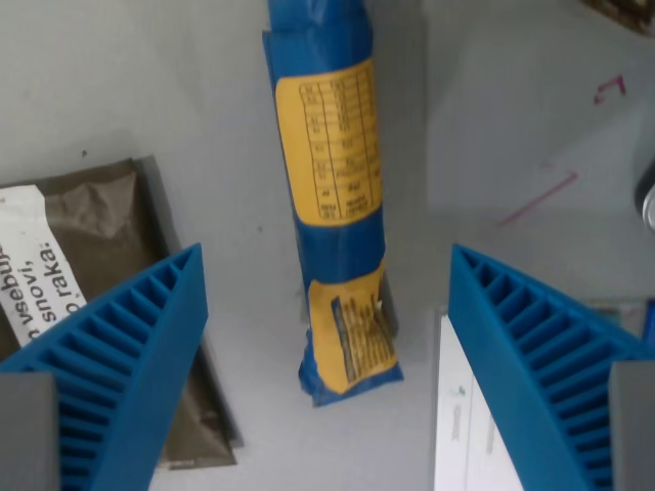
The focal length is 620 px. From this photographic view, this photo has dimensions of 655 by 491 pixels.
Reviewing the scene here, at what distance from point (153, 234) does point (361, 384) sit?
0.329ft

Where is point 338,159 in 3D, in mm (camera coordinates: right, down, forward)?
(2, -29, 195)

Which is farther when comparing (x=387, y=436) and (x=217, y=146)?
(x=387, y=436)

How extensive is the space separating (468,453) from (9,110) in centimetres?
23.8

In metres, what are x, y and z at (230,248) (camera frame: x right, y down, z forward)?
(-0.040, -0.002, 0.247)

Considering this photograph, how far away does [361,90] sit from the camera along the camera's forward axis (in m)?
0.188

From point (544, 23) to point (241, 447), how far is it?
217mm

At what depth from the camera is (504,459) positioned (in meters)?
0.287

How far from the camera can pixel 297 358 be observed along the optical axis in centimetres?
26.8

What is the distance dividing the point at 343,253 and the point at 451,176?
0.180 feet

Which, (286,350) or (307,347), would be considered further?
(286,350)

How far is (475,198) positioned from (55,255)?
0.164 m

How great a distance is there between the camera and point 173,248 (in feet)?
0.814

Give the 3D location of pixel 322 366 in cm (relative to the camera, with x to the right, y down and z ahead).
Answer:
(-0.3, 4.4, 23.6)

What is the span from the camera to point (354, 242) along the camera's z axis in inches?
8.27

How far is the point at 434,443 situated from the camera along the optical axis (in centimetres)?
28.4

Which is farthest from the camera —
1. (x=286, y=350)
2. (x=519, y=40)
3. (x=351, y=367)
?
(x=286, y=350)

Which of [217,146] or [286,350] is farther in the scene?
[286,350]

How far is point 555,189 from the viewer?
234 millimetres

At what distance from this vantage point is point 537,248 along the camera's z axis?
24.4 cm

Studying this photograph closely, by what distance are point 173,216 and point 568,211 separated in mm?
152

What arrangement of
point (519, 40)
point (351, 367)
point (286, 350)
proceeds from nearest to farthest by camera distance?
point (519, 40) → point (351, 367) → point (286, 350)

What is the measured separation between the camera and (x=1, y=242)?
24.4cm
